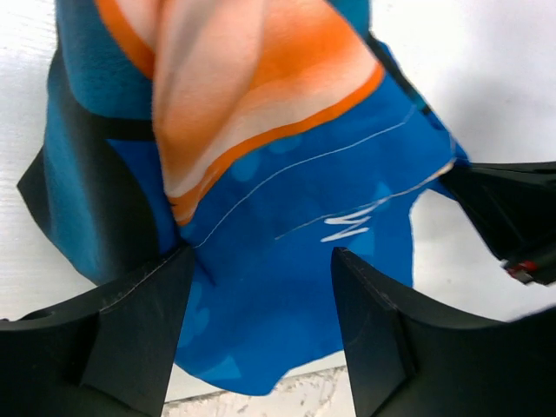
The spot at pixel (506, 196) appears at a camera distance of 23.5 cm.
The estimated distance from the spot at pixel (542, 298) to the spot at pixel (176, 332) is 61.1 cm.
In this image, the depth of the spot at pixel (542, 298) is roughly 52.5 cm.
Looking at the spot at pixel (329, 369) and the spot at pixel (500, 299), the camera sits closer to the spot at pixel (329, 369).
